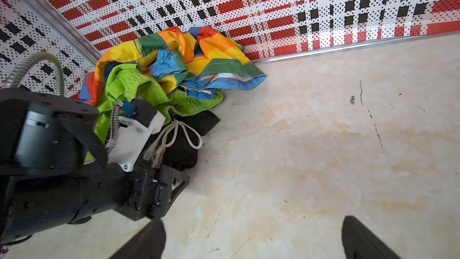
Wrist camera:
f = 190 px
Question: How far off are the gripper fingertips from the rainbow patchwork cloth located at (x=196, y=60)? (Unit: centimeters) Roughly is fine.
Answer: roughly 42 cm

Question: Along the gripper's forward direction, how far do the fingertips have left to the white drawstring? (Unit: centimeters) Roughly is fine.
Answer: About 24 cm.

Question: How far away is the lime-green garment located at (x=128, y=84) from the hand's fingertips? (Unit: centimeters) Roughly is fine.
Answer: The fingertips are 38 cm from the lime-green garment.

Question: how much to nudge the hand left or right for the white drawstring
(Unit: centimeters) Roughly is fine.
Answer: About 19 cm to the left, I think.

